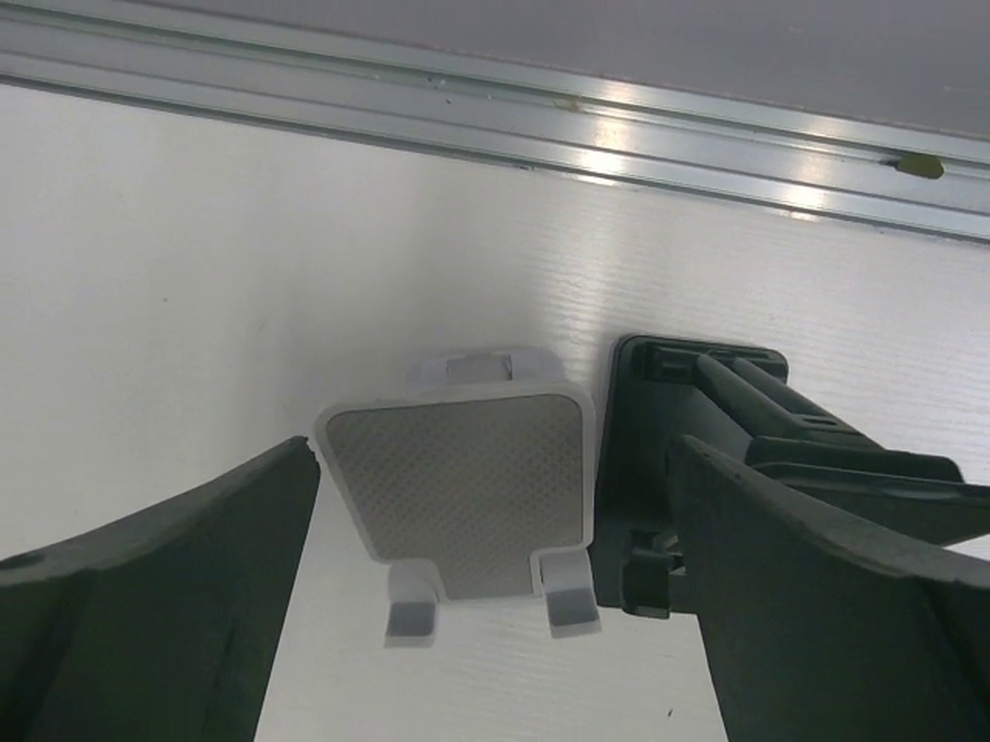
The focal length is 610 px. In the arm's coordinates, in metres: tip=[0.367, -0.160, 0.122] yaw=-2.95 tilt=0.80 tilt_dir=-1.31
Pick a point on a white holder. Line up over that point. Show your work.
White holder: at (464, 496)
Where the gripper would land: (492, 448)
Gap right in the image ≈ -0.008 m
Gap up in the image ≈ -0.015 m
Image right, in the arm's axes = (cos(yaw), sin(yaw)) = (cos(-2.95), sin(-2.95)) = (-0.982, -0.190)
Image up, in the arm's axes = (-sin(yaw), cos(yaw)) = (0.190, -0.982)
Move = gap right · image right + gap up · image up = -0.008 · (-0.982, -0.190) + (-0.015) · (0.190, -0.982) = (0.005, 0.016) m
Goal = tip + move = (0.367, -0.160) + (0.005, 0.016) = (0.372, -0.144) m
Distance to move = √(0.005² + 0.016²) = 0.017 m
Lined up to begin with (within 0.02 m)? 0.017 < 0.02, so yes
